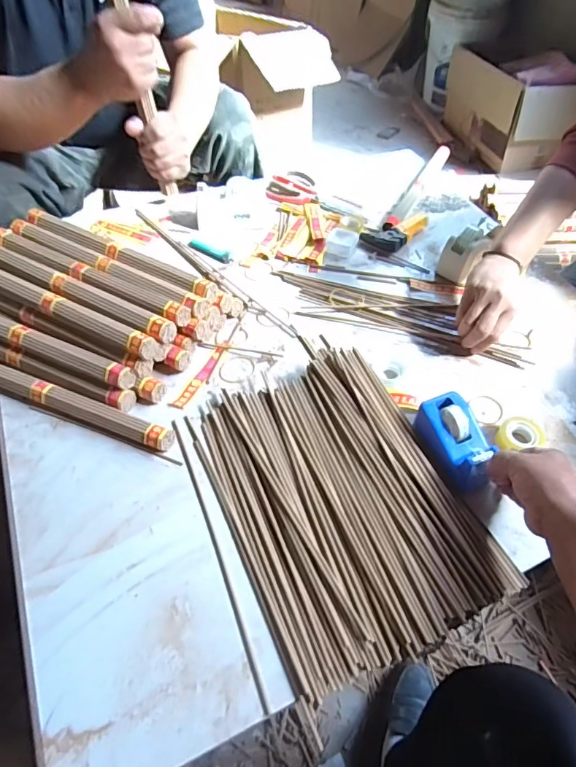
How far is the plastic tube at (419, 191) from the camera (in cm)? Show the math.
Edges: (446, 145), (383, 228)
Actual span ≈ 19.0 cm
Apparent span = √((446 - 383)² + (228 - 145)²) = 104 px
Focal length ≈ 480 px
Distance from the camera = focal length · actual span / apparent span = 480 · 19.0 / 104 = 87.7 cm
